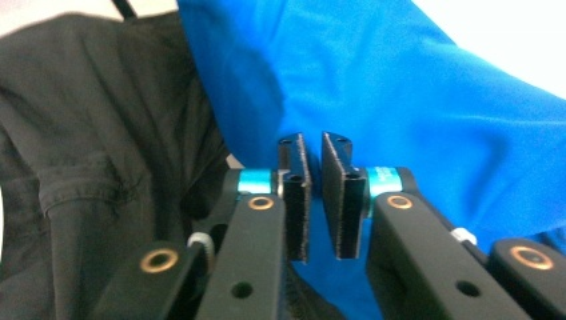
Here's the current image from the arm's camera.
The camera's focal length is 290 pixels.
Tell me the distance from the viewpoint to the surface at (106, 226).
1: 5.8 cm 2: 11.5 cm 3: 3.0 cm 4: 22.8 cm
4: 22.8 cm

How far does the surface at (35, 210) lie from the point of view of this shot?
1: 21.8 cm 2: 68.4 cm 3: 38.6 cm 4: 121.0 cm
1: 21.8 cm

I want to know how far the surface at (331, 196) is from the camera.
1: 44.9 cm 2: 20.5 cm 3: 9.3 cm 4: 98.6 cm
3: 9.3 cm

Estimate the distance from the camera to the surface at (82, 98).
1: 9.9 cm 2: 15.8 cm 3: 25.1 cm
3: 25.1 cm

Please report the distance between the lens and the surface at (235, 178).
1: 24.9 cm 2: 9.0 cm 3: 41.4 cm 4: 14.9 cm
2: 9.0 cm

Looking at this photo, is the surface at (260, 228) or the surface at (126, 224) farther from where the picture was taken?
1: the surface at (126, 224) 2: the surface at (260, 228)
1: the surface at (126, 224)

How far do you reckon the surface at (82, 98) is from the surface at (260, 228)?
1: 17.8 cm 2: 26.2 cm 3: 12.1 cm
2: 26.2 cm

